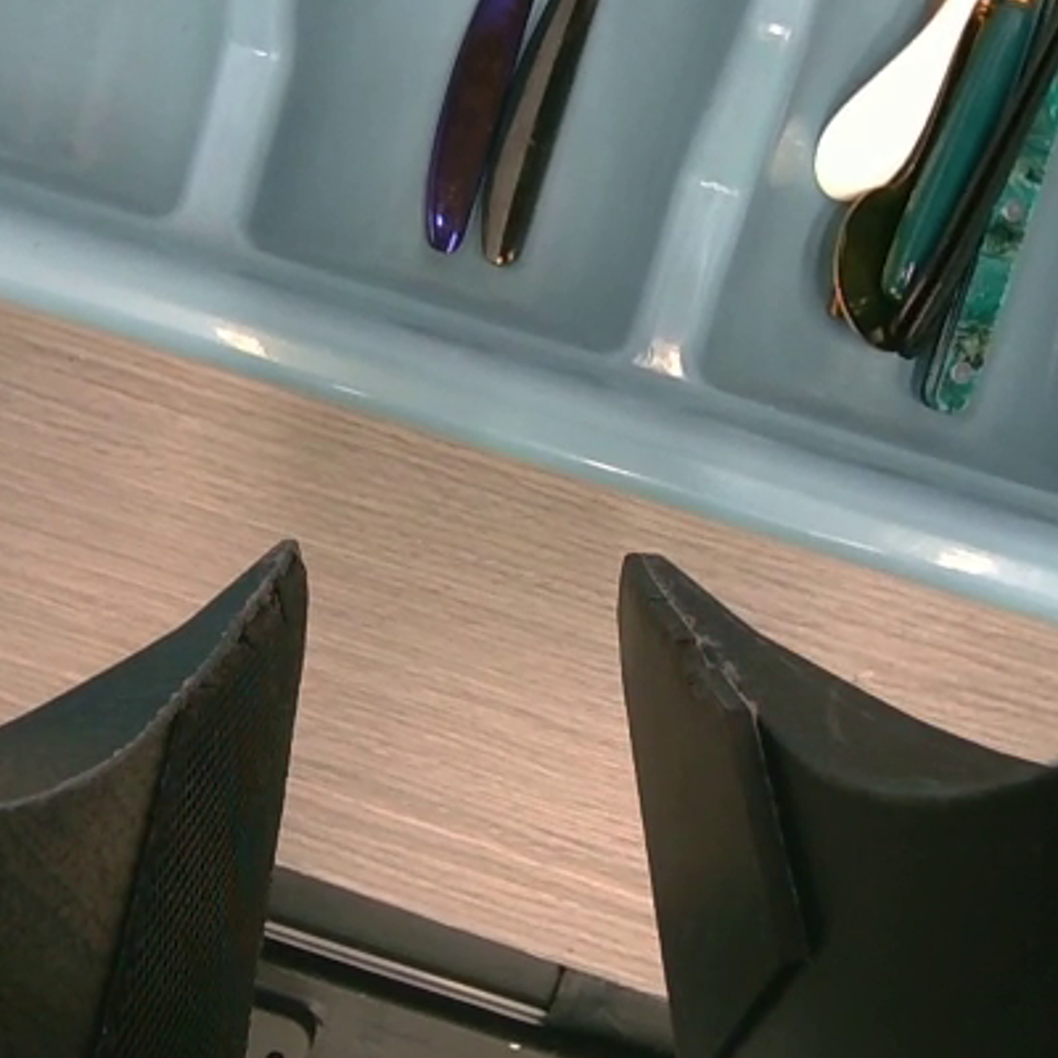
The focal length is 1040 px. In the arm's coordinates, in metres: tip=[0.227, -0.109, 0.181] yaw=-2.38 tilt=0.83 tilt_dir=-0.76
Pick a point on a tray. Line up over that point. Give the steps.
Tray: at (96, 64)
Where the gripper would land: (505, 482)
Gap right in the image ≈ -0.119 m
Gap up in the image ≈ 0.123 m
Image right, in the arm's axes = (cos(yaw), sin(yaw)) = (cos(-2.38), sin(-2.38)) = (-0.724, -0.690)
Image up, in the arm's axes = (-sin(yaw), cos(yaw)) = (0.690, -0.724)
Move = gap right × image right + gap up × image up = -0.119 × (-0.724, -0.690) + 0.123 × (0.690, -0.724) = (0.171, -0.007) m
New position = tip + move = (0.227, -0.109) + (0.171, -0.007) = (0.398, -0.116) m
Distance to move = √(0.171² + (-0.007)²) = 0.171 m
Lined up before moving (within 0.02 m)? 0.171 ≥ 0.02, so no
